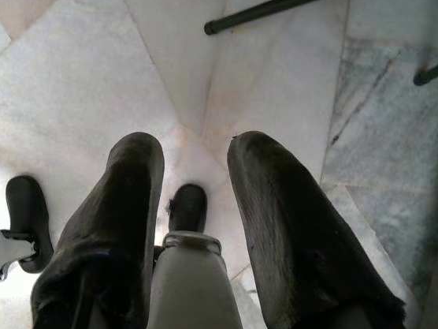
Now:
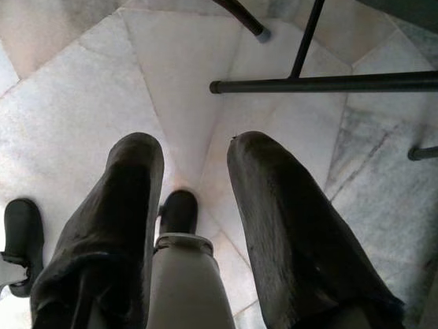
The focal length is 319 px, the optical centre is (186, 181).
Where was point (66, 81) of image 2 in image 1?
[59, 37]
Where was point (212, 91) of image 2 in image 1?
[207, 33]
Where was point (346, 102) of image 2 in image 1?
[345, 31]
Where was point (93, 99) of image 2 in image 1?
[87, 53]
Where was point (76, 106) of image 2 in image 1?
[71, 62]
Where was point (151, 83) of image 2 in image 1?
[145, 31]
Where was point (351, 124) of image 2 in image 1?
[353, 54]
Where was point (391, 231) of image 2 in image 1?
[402, 162]
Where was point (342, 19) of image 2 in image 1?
out of view
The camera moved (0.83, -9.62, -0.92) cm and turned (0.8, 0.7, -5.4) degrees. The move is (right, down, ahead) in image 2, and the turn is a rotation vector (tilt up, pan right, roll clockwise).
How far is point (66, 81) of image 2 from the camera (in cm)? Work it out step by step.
Match in image 1: (59, 37)
Lens distortion: small
Corrected for the turn = (59, 37) rotated by (-0.8, -0.7, 5.4) degrees = (69, 30)
Shift in y = 30 - 81 = -51 px
Pixels from centre = 30 - 181 = -151 px
Depth = (focal length * move down - pixels from centre * move ahead) / shift = (319 * (-9.62) - (-151) * (-0.92)) / (-51) = (-3068.78 - 138.92) / (-51) = -3207.7 / (-51) = 62.9 cm
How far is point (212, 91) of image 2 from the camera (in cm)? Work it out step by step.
Match in image 1: (207, 33)
Lens distortion: small
Corrected for the turn = (207, 33) rotated by (-0.8, -0.7, 5.4) degrees = (216, 41)
Shift in y = 41 - 91 = -50 px
Pixels from centre = 41 - 181 = -140 px
Depth = (focal length * move down - pixels from centre * move ahead) / shift = (319 * (-9.62) - (-140) * (-0.92)) / (-50) = (-3068.78 - 128.8) / (-50) = -3197.58 / (-50) = 64.0 cm
